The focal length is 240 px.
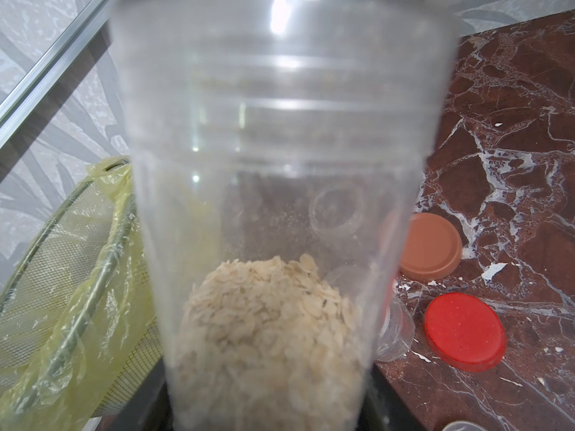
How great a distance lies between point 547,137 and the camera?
326mm

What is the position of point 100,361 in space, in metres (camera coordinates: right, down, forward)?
(-0.132, 0.097, 0.163)

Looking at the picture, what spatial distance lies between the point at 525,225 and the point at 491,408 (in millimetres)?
189

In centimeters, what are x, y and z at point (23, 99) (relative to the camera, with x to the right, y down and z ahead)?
(-40.4, -16.6, 34.4)

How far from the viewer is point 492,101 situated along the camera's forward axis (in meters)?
0.383

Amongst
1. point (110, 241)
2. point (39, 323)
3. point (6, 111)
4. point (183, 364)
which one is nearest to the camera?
point (183, 364)

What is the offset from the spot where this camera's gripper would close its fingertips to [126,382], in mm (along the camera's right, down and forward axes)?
(-135, 86, 107)

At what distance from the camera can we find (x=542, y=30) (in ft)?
1.299

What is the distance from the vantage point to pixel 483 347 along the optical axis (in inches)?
9.69

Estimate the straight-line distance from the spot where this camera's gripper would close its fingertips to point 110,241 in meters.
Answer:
0.158

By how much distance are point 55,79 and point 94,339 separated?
427 millimetres

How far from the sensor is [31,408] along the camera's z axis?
0.141 m

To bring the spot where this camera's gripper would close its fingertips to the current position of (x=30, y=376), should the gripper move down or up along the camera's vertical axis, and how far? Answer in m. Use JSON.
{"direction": "down", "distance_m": 0.046}

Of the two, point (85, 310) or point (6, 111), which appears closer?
point (85, 310)

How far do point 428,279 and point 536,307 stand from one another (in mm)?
94

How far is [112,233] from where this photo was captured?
18.3 cm

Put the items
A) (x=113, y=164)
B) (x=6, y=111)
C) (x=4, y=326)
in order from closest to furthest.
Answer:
(x=113, y=164) < (x=4, y=326) < (x=6, y=111)

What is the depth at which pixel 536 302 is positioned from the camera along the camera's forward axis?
264mm

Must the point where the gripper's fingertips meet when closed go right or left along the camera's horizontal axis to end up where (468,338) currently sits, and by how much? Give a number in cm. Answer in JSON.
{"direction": "right", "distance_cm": 18.6}

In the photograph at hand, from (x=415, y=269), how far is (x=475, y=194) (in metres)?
0.129

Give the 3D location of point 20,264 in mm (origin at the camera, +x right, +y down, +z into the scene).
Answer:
(-354, 61, 298)

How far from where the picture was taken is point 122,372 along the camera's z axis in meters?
0.190

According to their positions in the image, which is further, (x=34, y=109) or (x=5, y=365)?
(x=34, y=109)

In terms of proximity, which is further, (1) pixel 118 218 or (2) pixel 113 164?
(2) pixel 113 164

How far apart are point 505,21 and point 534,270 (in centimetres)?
43.3

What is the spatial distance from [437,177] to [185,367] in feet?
1.331

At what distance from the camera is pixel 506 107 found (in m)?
0.369
